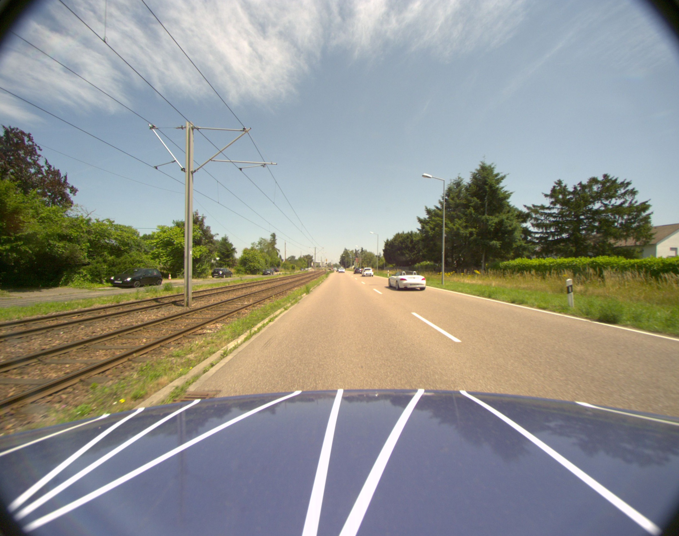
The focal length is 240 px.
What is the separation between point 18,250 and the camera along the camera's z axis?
1277 cm

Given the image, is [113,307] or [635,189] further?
[635,189]

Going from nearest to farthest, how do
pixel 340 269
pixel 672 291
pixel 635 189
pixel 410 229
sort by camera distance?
pixel 672 291
pixel 635 189
pixel 410 229
pixel 340 269

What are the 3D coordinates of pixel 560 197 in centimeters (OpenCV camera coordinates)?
(3082, -1024, 3348)

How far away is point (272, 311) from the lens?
890 centimetres

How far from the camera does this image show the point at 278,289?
19.0 metres

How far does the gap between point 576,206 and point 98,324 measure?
47.9 meters

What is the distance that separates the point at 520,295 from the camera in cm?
1142

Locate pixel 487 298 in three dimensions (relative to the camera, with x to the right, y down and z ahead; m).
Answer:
(6.97, 1.31, 11.33)

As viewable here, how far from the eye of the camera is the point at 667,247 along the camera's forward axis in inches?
1395

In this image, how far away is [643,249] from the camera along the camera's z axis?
3666 cm

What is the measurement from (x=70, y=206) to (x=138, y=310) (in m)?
17.7

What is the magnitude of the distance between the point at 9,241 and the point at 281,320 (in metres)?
16.6

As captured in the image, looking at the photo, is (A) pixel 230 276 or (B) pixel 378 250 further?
(B) pixel 378 250

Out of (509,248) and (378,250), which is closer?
(509,248)

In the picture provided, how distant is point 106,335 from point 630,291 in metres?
17.4

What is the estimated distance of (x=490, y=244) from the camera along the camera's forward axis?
91.3 feet

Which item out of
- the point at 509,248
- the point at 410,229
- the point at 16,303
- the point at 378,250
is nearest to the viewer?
the point at 16,303

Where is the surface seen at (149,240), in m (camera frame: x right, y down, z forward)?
(-22.05, -3.43, 27.46)

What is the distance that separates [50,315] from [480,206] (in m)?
36.0

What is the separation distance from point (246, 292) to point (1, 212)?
44.7 feet

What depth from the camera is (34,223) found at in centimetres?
1438

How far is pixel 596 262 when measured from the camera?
1656 centimetres
